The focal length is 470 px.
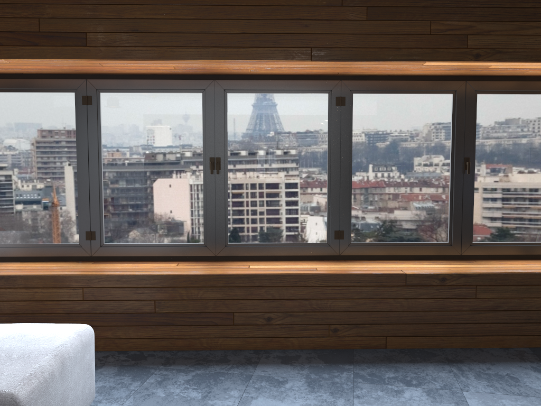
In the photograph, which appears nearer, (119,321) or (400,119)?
(119,321)

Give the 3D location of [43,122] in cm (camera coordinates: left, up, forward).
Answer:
(172, 60, 355)

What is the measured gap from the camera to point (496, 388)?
266 centimetres

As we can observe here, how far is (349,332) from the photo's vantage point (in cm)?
323

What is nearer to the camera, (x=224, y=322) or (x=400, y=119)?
(x=224, y=322)

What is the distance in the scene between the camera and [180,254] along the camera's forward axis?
3626 millimetres

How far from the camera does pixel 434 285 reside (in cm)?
323

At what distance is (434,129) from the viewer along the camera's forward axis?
3.62m

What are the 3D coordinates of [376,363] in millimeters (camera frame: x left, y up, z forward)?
(-678, -1036, 2999)

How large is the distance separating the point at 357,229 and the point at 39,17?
2.67 metres

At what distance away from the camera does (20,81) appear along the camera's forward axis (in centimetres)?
351

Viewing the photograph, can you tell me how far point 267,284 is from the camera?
10.5 feet

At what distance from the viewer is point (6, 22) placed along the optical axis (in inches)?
120

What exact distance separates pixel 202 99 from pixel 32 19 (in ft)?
4.01

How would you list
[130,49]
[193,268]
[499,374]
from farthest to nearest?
[193,268]
[130,49]
[499,374]

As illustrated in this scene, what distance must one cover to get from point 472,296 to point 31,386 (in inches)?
107

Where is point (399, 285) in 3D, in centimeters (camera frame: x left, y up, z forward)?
(-88, -57, 322)

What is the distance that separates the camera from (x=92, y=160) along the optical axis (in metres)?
3.56

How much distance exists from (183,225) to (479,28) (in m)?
2.52

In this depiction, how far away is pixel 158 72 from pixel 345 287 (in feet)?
6.77

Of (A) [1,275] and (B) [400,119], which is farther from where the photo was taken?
(B) [400,119]

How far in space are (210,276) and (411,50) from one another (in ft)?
6.64

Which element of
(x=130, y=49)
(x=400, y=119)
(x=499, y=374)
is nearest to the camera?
(x=499, y=374)
